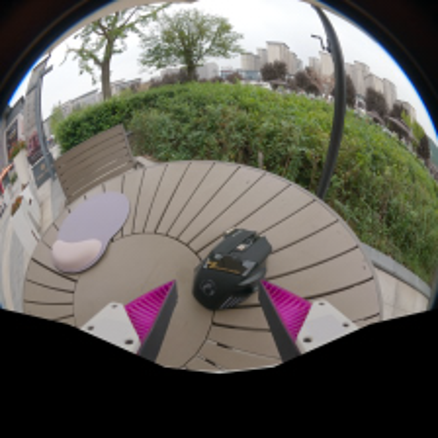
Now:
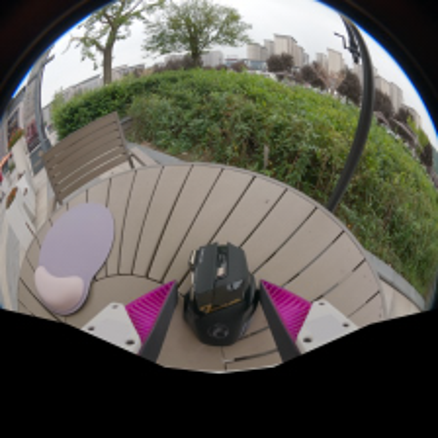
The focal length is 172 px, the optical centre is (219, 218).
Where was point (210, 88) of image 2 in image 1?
[205, 101]
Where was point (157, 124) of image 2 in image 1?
[157, 137]
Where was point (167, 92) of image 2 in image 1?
[165, 107]
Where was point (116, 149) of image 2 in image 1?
[122, 158]
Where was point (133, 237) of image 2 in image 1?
[145, 210]
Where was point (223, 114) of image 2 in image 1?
[219, 125]
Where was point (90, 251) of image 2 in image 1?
[109, 222]
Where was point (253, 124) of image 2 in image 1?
[247, 132]
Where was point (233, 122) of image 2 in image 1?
[228, 132]
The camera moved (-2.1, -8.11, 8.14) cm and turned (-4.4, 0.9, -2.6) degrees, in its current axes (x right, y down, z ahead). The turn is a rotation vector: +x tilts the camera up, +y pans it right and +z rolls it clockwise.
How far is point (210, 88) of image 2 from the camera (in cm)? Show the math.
Same point in image 1: (205, 101)
Lens distortion: too large to triangulate
Depth ≈ 187.0 cm
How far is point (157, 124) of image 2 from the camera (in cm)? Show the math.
Same point in image 1: (157, 137)
Lens distortion: too large to triangulate
Depth ≈ 191.7 cm
